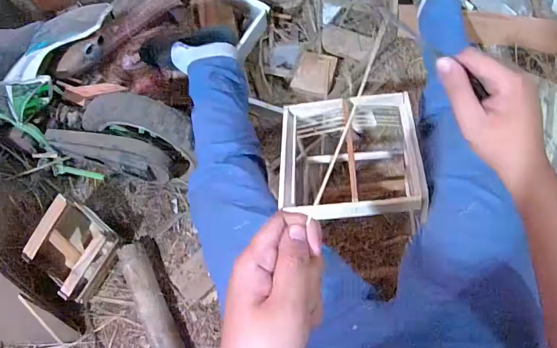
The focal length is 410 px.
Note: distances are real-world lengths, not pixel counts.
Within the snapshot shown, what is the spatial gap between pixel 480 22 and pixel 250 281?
981 millimetres

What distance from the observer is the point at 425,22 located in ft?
2.874

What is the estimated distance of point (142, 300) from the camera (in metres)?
0.905

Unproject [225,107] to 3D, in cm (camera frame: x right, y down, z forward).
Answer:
(-11.2, -13.9, 85.4)

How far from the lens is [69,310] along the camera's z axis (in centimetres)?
98.8

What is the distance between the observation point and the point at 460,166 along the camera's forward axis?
556 mm

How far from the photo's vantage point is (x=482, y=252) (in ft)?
1.603

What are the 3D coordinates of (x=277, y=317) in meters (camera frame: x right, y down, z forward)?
(-0.002, 0.096, 0.264)

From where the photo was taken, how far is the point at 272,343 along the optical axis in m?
0.262

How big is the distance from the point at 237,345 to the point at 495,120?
27.1 centimetres

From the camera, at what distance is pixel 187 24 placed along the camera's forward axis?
117.8 cm

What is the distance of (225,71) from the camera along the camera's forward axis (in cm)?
94.7

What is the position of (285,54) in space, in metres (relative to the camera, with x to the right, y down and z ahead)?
(0.015, -0.330, 1.114)

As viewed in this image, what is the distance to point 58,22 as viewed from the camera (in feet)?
2.089
